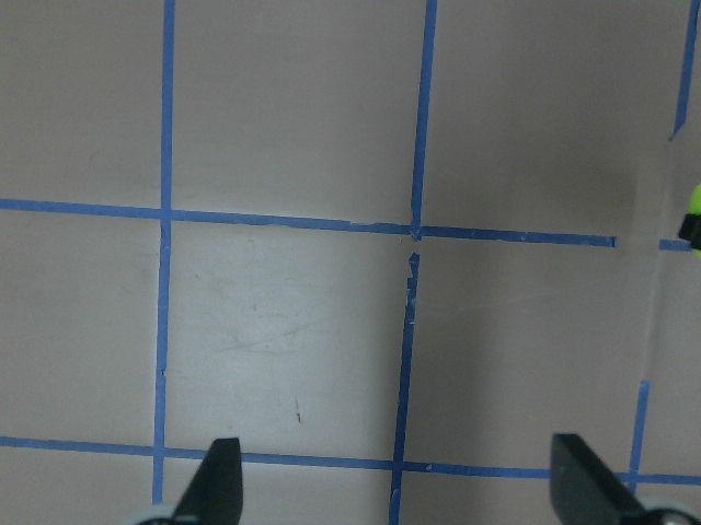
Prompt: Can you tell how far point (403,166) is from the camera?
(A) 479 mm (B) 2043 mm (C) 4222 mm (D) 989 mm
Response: A

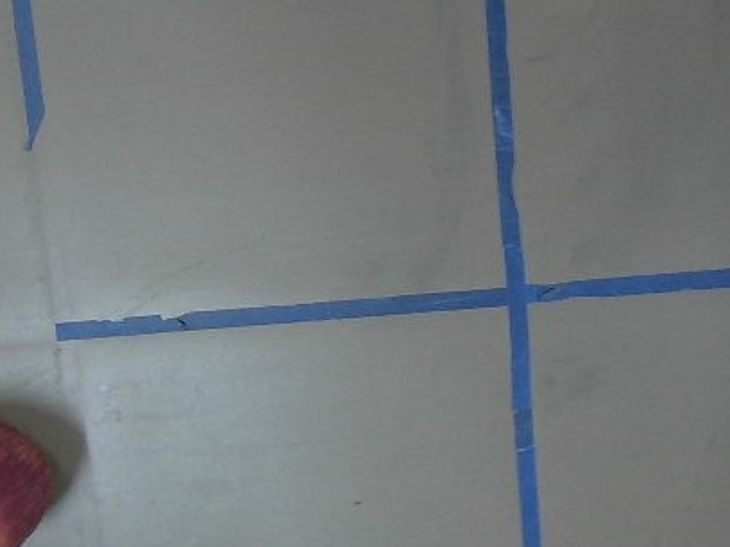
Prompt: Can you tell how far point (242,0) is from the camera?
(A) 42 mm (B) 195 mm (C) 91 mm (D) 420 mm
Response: D

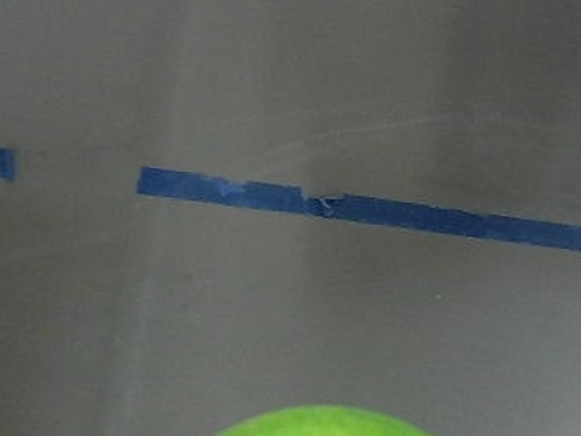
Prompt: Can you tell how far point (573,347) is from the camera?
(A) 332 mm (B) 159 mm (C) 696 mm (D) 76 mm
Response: A

